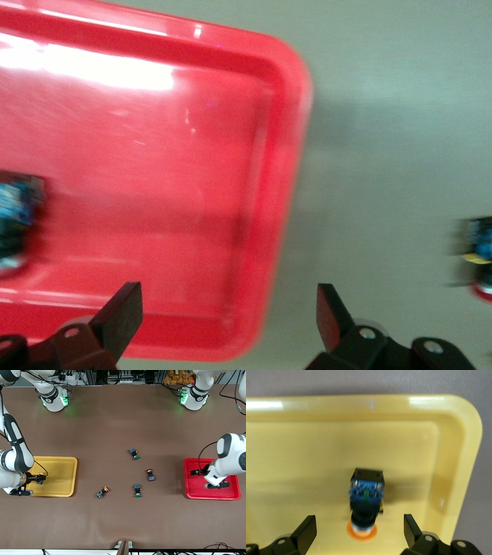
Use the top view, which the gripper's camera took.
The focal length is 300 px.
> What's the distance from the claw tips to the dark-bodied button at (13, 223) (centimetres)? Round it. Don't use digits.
seventeen centimetres
